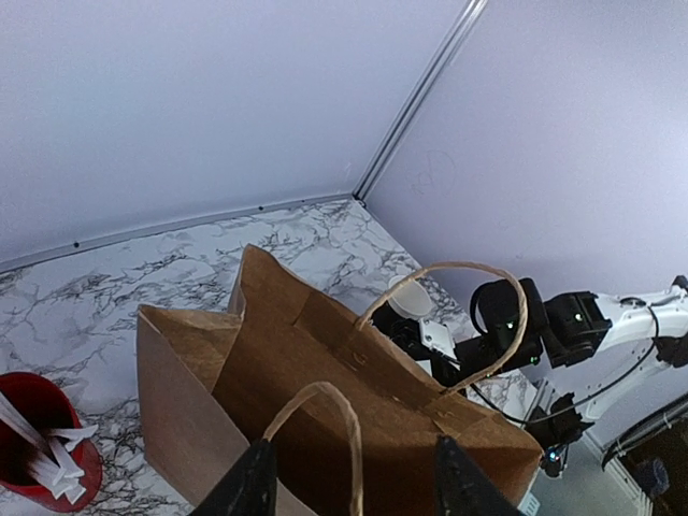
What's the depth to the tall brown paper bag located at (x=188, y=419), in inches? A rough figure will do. Roughly 7 inches from the viewpoint.
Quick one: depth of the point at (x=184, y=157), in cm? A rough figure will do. Somewhere near 56 centimeters.
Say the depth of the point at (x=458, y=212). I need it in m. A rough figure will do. 0.89 meters from the camera.
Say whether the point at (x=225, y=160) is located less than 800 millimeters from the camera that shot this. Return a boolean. True
